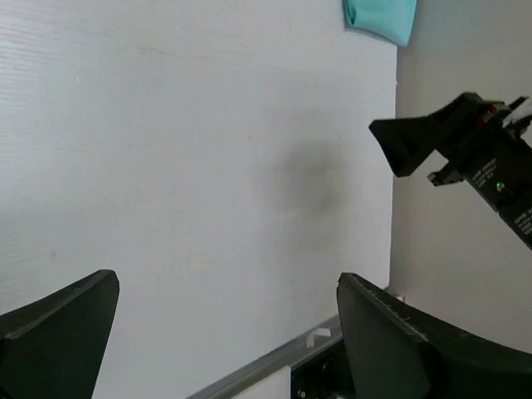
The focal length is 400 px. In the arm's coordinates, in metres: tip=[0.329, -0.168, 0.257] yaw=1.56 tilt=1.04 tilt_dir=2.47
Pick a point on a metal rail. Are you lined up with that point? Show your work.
Metal rail: pixel (206, 395)
Where the gripper would land, going straight down: (11, 226)
Offset right in the image ≈ 0.207 m
Offset up in the image ≈ -0.228 m
Image right, in the arm's axes = (cos(yaw), sin(yaw)) = (cos(1.56), sin(1.56)) = (0.011, 1.000)
Image up, in the arm's axes = (-sin(yaw), cos(yaw)) = (-1.000, 0.011)
Move = offset right × image right + offset up × image up = 0.207 × (0.011, 1.000) + (-0.228) × (-1.000, 0.011) = (0.230, 0.204) m
New position = tip + move = (0.329, -0.168) + (0.230, 0.204) = (0.559, 0.036) m
Distance to move = √(0.230² + 0.204²) = 0.307 m
Lined up (within 0.02 m)? 0.307 ≥ 0.02, so no
